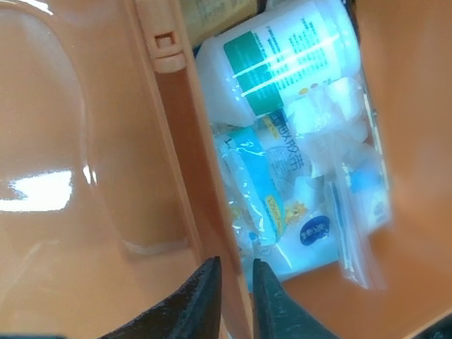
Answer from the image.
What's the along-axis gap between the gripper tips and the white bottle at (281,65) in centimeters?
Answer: About 9.3 centimeters.
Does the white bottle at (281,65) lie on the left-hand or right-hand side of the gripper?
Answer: Right, judging by the image.
